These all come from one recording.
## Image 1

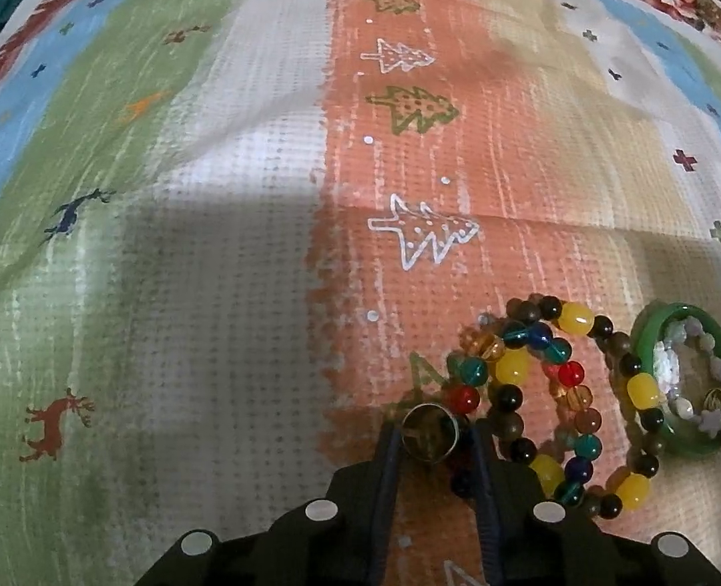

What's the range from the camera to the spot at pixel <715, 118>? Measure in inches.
approx. 10.3 inches
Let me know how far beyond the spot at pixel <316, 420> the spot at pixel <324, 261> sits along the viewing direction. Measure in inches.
approx. 0.9 inches
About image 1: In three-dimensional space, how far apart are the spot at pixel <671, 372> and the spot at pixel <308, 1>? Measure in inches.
approx. 12.3 inches
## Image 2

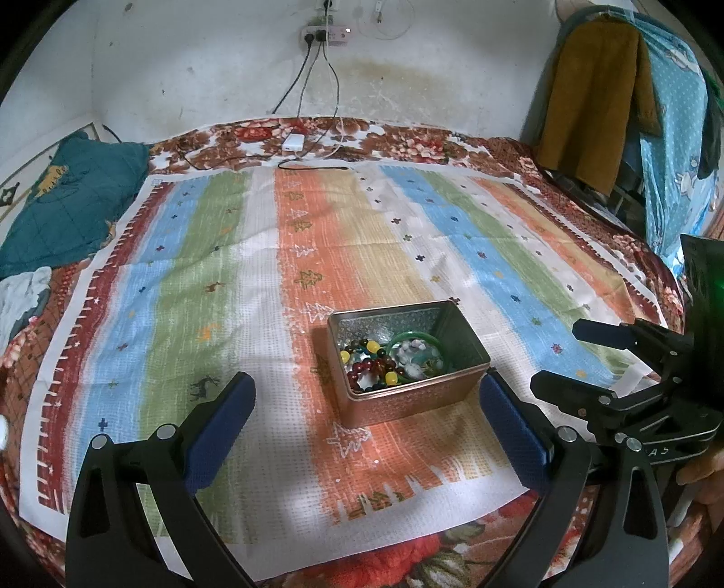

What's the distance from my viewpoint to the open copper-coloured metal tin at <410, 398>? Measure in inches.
approx. 9.1 inches
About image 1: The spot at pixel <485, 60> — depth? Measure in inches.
approx. 8.7 inches
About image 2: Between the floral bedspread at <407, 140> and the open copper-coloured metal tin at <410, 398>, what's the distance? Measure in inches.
approx. 39.9 inches
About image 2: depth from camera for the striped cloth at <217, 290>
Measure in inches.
approx. 13.7 inches
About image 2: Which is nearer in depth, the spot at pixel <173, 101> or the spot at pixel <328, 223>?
the spot at pixel <328, 223>
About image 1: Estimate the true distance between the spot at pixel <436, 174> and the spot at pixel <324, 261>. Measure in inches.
approx. 2.5 inches
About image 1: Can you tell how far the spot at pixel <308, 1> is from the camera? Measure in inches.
approx. 9.3 inches
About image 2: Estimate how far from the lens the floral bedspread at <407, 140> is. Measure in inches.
approx. 37.5 inches
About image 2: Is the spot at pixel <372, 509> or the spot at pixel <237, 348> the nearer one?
the spot at pixel <372, 509>
